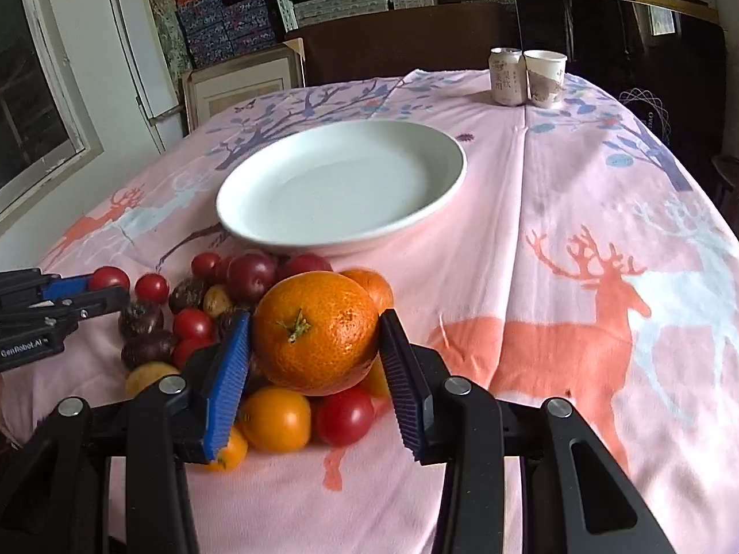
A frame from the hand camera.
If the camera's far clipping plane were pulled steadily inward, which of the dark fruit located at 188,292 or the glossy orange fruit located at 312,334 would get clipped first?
The dark fruit.
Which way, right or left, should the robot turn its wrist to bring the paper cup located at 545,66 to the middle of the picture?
Right.
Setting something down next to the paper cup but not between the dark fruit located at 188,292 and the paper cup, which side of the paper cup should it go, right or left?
Right.
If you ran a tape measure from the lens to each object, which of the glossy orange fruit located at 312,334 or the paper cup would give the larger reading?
The paper cup.
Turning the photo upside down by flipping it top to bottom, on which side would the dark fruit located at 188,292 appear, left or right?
Left.
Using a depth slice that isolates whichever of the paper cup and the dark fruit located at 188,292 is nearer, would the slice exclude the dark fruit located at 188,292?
No.
